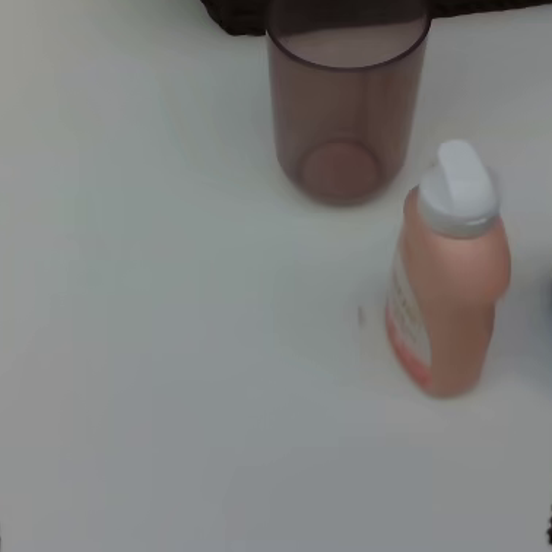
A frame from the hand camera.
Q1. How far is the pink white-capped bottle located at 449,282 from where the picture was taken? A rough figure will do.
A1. 0.32 m

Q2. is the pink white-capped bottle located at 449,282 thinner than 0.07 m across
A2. yes

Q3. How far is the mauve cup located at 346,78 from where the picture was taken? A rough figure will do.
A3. 0.36 m

